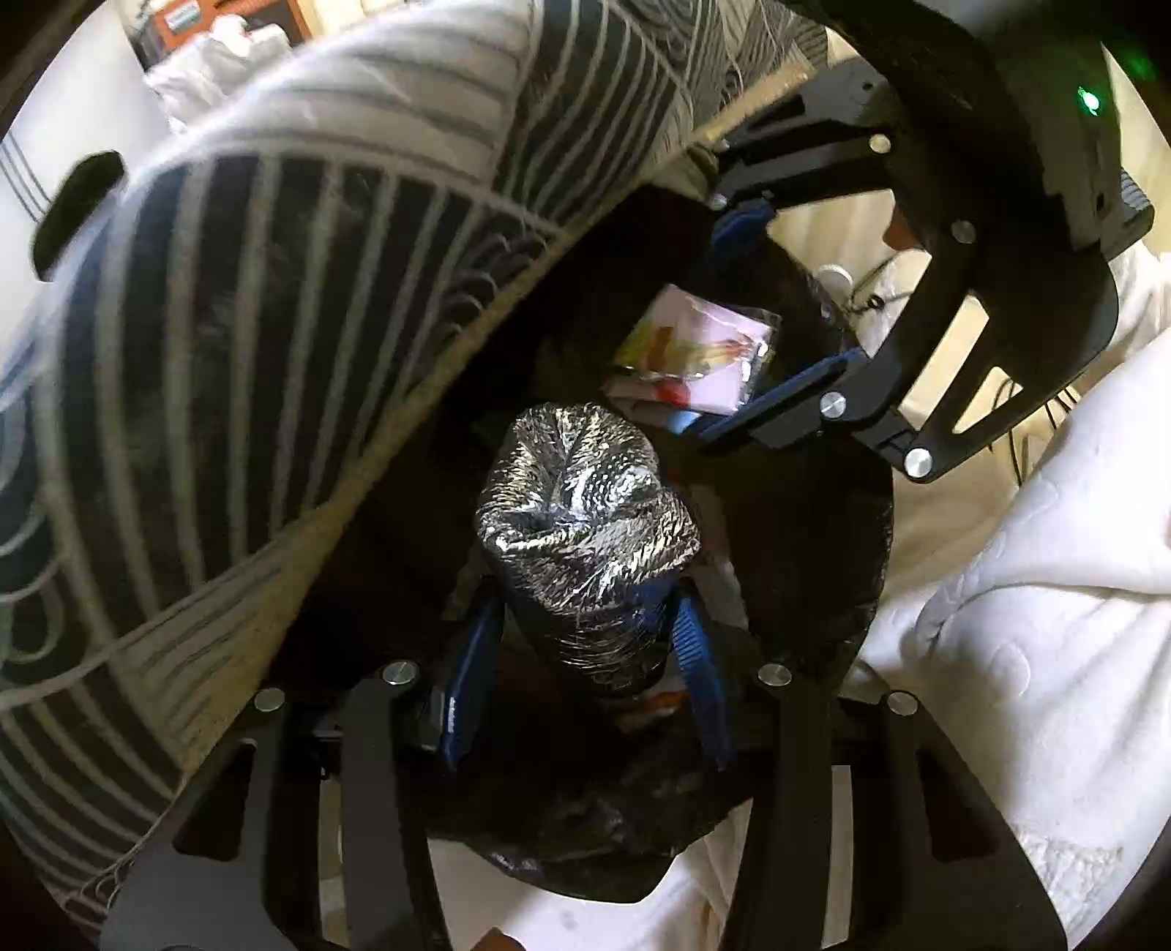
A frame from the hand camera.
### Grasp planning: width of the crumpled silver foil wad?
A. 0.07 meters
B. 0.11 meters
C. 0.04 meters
C

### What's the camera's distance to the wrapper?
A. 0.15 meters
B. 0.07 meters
A

